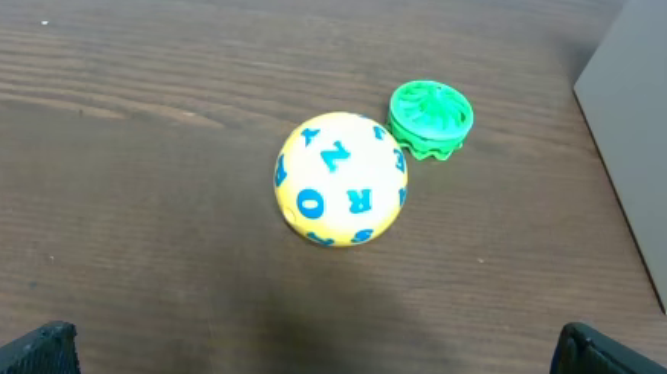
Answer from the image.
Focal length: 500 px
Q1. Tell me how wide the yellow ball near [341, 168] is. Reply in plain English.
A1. Width-wise, the yellow ball near [341, 168] comes in at 6 cm.

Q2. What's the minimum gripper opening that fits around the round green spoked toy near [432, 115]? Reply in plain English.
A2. The physical width of the round green spoked toy near [432, 115] comes out to 5 cm.

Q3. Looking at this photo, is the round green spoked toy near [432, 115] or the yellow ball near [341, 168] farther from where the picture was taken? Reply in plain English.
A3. As for the round green spoked toy near [432, 115] and the yellow ball near [341, 168], the farther away is the round green spoked toy.

